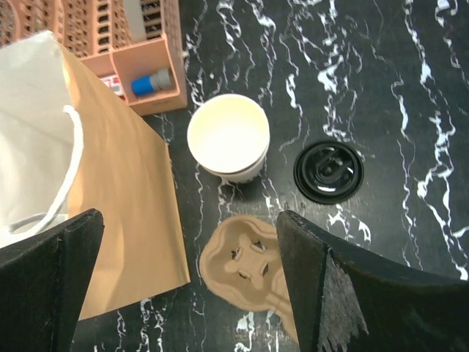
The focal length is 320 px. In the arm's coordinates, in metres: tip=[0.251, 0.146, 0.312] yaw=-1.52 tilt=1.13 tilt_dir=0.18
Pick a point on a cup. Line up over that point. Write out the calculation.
Cup: pixel (228, 133)
Where the gripper would land: (253, 242)
Offset right in the image ≈ -0.010 m
Offset up in the image ≈ 0.111 m
Image right, in the arm's axes = (cos(yaw), sin(yaw)) = (cos(-1.52), sin(-1.52)) = (0.051, -0.999)
Image up, in the arm's axes = (-sin(yaw), cos(yaw)) = (0.999, 0.051)
Move = offset right × image right + offset up × image up = -0.010 × (0.051, -0.999) + 0.111 × (0.999, 0.051) = (0.110, 0.016) m
Target = tip + move = (0.251, 0.146) + (0.110, 0.016) = (0.361, 0.162) m
Length of the move = √(0.110² + 0.016²) = 0.111 m
Lined up before moving (within 0.02 m)? 0.111 ≥ 0.02, so no
